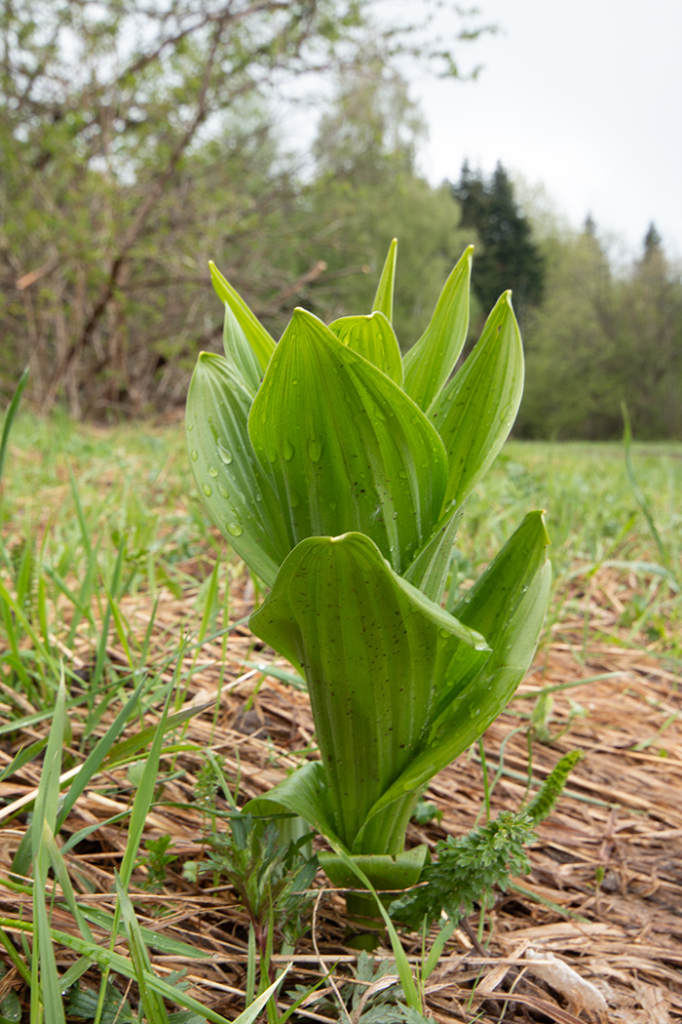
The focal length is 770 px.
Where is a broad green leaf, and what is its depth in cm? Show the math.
Pixel: (363, 666)
Edges: (342, 536), (394, 850)
Apparent span = √((394 − 342)² + (850 − 536)²) = 318 px
Actual span ≈ 13.9 cm
Depth = focal length × actual span / apparent span = 770 × 13.9 / 318 = 33.7 cm
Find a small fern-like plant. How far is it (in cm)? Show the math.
Pixel: (481, 859)
Edges: (408, 925), (582, 755)
Apparent span = √((582 − 408)² + (925 − 755)²) = 243 px
Actual span ≈ 11.1 cm
Depth = focal length × actual span / apparent span = 770 × 11.1 / 243 = 35.2 cm
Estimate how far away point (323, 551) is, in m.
0.30
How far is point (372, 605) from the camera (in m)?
0.32
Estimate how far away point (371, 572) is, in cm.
30.8
